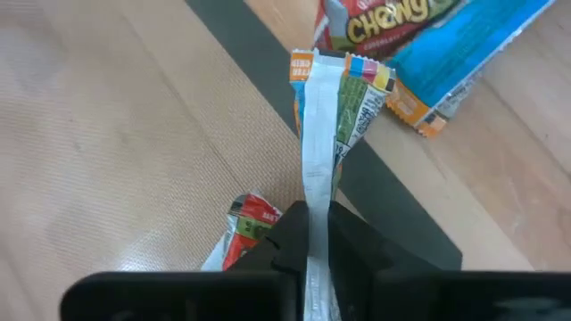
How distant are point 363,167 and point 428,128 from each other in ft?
0.111

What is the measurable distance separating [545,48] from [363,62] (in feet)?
0.274

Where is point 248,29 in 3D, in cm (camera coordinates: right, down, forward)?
(-2.0, -7.0, 15.3)

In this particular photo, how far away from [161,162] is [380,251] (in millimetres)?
139

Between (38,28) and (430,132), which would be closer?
(430,132)

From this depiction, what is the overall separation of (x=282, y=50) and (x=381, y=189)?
3.38 inches

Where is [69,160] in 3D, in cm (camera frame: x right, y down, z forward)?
(-13.9, -0.1, 18.4)

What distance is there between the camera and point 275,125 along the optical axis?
15.1 centimetres

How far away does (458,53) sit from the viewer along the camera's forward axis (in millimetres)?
109

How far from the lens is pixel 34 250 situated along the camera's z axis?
0.192 meters

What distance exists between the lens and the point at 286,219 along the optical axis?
0.087 meters

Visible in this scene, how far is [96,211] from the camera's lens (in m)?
0.180

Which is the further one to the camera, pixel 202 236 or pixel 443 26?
pixel 202 236

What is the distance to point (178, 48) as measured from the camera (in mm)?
163

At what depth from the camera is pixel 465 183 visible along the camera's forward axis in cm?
13.1

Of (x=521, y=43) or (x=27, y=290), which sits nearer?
(x=521, y=43)

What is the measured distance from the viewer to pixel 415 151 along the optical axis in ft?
0.445

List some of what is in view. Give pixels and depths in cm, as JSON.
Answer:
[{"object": "blue-and-white bar", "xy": [310, 201], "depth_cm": 10.1}]
